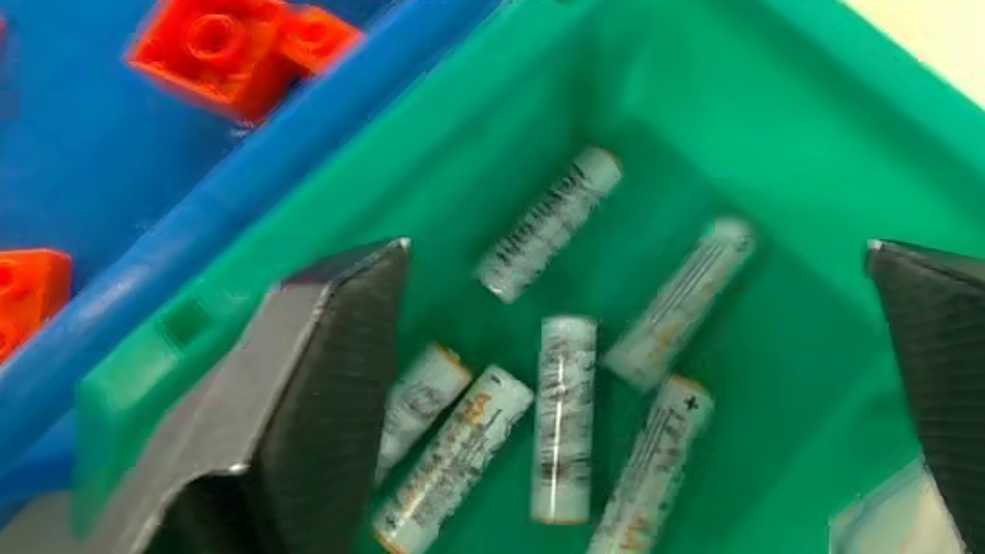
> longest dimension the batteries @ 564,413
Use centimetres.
Roughly 5.2 centimetres.
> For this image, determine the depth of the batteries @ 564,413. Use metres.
Depth: 0.181 metres.
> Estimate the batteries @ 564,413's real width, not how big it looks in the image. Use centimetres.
Something like 1.5 centimetres.
